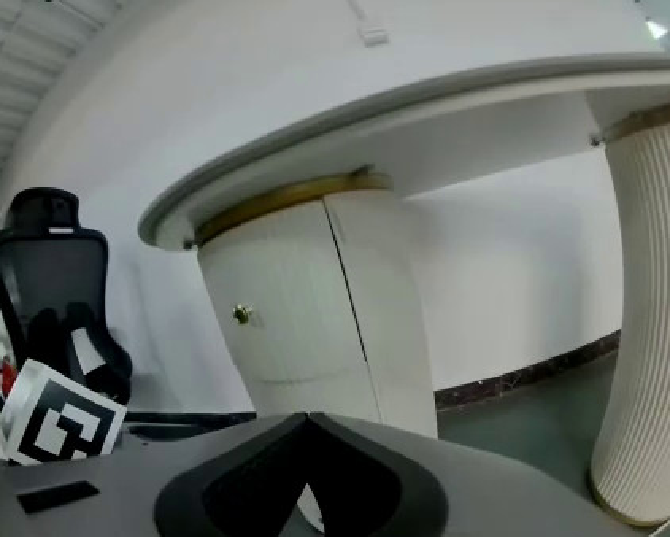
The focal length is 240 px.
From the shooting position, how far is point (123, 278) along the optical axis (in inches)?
32.11

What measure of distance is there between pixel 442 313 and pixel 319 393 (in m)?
0.517

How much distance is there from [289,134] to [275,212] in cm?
10.2

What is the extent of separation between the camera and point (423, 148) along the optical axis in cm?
27.3

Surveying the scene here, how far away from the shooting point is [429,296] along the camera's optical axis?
27.20 inches

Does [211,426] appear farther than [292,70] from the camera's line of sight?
Yes

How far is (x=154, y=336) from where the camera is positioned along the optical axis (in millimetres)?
822

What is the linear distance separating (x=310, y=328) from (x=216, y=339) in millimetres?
662

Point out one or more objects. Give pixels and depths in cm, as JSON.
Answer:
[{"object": "pedestal", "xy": [302, 313], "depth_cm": 29.2}]

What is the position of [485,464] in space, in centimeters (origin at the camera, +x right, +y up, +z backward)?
(5.0, -6.1, -5.6)

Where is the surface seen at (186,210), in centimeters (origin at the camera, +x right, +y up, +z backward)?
(-17.0, 7.1, -24.6)

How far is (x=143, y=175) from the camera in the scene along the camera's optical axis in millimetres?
756

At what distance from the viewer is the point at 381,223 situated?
337 millimetres

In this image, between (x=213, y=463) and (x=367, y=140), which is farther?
(x=367, y=140)

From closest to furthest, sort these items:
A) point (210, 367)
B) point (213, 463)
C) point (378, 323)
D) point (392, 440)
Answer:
point (213, 463) → point (392, 440) → point (378, 323) → point (210, 367)

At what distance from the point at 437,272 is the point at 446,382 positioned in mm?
365

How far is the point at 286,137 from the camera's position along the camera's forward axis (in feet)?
0.670

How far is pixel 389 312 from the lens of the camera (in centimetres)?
33.1
